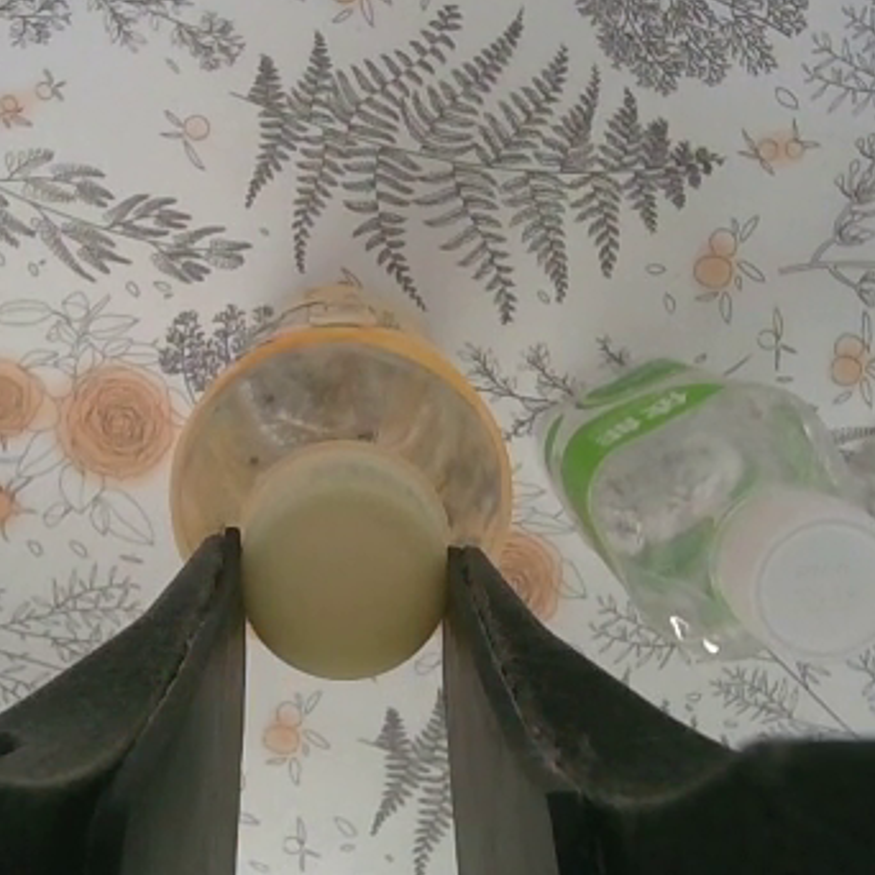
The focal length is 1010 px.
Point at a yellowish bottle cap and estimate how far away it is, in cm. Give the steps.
Position in the image: (344, 569)
Opposite edges: (345, 441), (345, 679)
Apparent size = 679 - 441 = 238 px
Real size ~ 3.4 cm
Distance = focal length * real size / apparent size = 1010 * 3.4 / 238 = 14.4 cm
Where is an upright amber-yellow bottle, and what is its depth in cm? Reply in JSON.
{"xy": [338, 405], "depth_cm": 16.5}
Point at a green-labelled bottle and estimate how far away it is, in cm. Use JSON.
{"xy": [658, 474], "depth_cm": 24.6}
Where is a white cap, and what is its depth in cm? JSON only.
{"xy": [812, 571], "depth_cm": 19.1}
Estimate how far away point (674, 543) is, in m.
0.240
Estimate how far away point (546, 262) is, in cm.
34.1
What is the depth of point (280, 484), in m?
0.139
